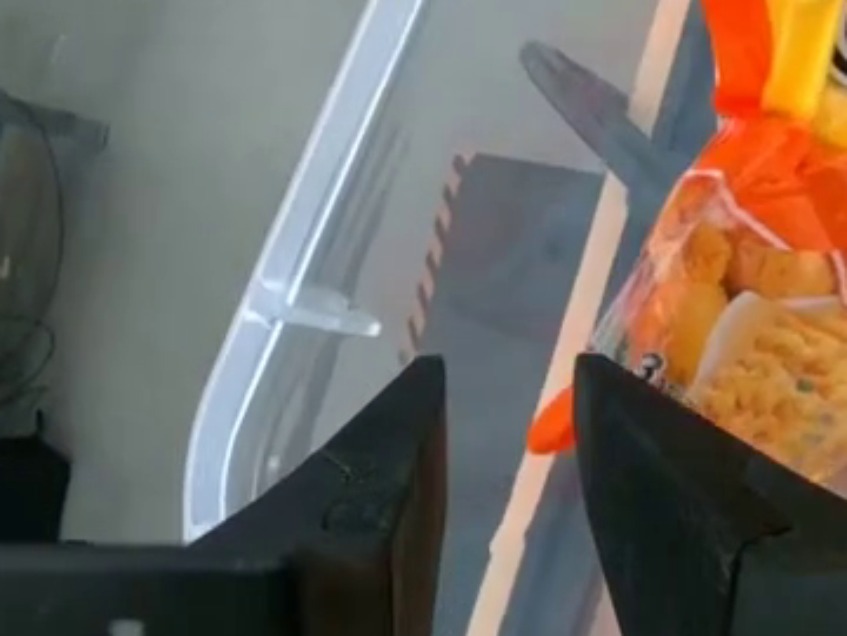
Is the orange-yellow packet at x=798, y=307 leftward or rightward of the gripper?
Right
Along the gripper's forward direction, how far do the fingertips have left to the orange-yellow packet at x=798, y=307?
Approximately 1 in
